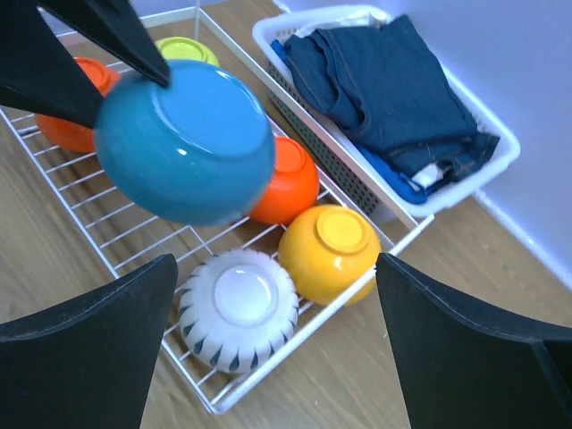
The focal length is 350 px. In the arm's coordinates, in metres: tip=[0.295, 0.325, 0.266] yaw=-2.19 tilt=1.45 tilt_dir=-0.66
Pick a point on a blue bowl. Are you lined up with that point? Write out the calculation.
Blue bowl: pixel (185, 147)
Spot straight below the gripper: (226, 346)
Error right in the picture ≈ -0.046 m
Error up in the picture ≈ 0.064 m
Picture right, in the arm's axes = (cos(yaw), sin(yaw)) = (cos(-2.19), sin(-2.19)) = (-0.580, -0.814)
Picture up, in the arm's axes = (-sin(yaw), cos(yaw)) = (0.814, -0.580)
Move = error right * picture right + error up * picture up = -0.046 * (-0.580, -0.814) + 0.064 * (0.814, -0.580) = (0.079, 0.000) m
Goal = tip + move = (0.295, 0.325) + (0.079, 0.000) = (0.374, 0.325) m
Length of the move = sqrt(0.079^2 + 0.000^2) = 0.079 m
Lined up (within 0.02 m)? 0.079 >= 0.02, so no
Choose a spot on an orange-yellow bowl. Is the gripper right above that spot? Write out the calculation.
Orange-yellow bowl: pixel (331, 245)
Spot straight below the gripper: (226, 346)
Error right in the picture ≈ 0.086 m
Error up in the picture ≈ 0.090 m
Picture right, in the arm's axes = (cos(yaw), sin(yaw)) = (cos(-2.19), sin(-2.19)) = (-0.580, -0.814)
Picture up, in the arm's axes = (-sin(yaw), cos(yaw)) = (0.814, -0.580)
Move = error right * picture right + error up * picture up = 0.086 * (-0.580, -0.814) + 0.090 * (0.814, -0.580) = (0.023, -0.122) m
Goal = tip + move = (0.295, 0.325) + (0.023, -0.122) = (0.318, 0.203) m
Length of the move = sqrt(0.023^2 + (-0.122)^2) = 0.124 m
Lined up (within 0.02 m)? 0.124 >= 0.02, so no
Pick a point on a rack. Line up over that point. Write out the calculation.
Rack: pixel (123, 234)
Spot straight below the gripper: (226, 346)
Error right in the picture ≈ -0.116 m
Error up in the picture ≈ 0.131 m
Picture right, in the arm's axes = (cos(yaw), sin(yaw)) = (cos(-2.19), sin(-2.19)) = (-0.580, -0.814)
Picture up, in the arm's axes = (-sin(yaw), cos(yaw)) = (0.814, -0.580)
Move = error right * picture right + error up * picture up = -0.116 * (-0.580, -0.814) + 0.131 * (0.814, -0.580) = (0.174, 0.018) m
Goal = tip + move = (0.295, 0.325) + (0.174, 0.018) = (0.469, 0.343) m
Length of the move = sqrt(0.174^2 + 0.018^2) = 0.175 m
Lined up to begin with (within 0.02 m)? 0.175 >= 0.02, so no
